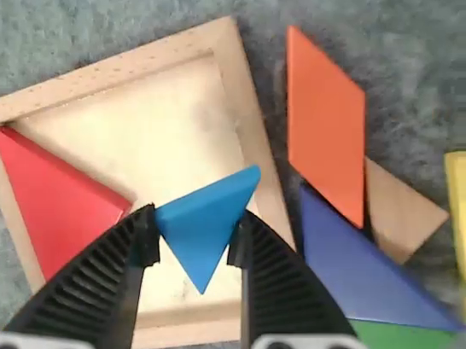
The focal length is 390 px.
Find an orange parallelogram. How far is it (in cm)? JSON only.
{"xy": [325, 122], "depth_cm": 13.7}
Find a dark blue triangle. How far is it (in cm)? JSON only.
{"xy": [355, 262], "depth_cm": 13.8}
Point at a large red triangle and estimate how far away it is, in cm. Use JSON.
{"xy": [56, 194], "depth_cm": 17.2}
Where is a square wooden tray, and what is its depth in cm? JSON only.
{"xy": [103, 79], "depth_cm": 15.7}
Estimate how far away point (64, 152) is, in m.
0.175
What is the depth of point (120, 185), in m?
0.170
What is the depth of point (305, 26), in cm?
14.0
